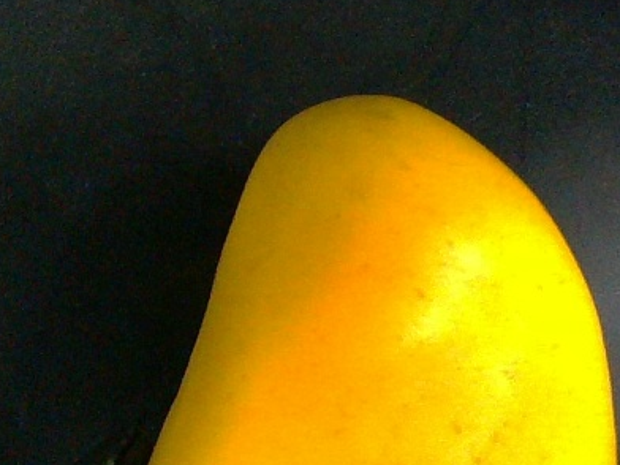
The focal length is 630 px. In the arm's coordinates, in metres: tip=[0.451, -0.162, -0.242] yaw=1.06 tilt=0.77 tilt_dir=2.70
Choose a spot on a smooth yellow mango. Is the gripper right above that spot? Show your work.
Smooth yellow mango: at (374, 412)
Where the gripper would land: (392, 433)
Offset right in the picture ≈ -0.003 m
Offset up in the picture ≈ 0.002 m
Picture right, in the arm's axes = (cos(yaw), sin(yaw)) = (cos(1.06), sin(1.06)) = (0.489, 0.872)
Picture up, in the arm's axes = (-sin(yaw), cos(yaw)) = (-0.872, 0.489)
Move = offset right × picture right + offset up × picture up = -0.003 × (0.489, 0.872) + 0.002 × (-0.872, 0.489) = (-0.003, -0.002) m
Target = tip + move = (0.451, -0.162) + (-0.003, -0.002) = (0.448, -0.164) m
Distance to move = √((-0.003)² + (-0.002)²) = 0.004 m
Lined up (within 0.02 m)? 0.004 < 0.02, so yes
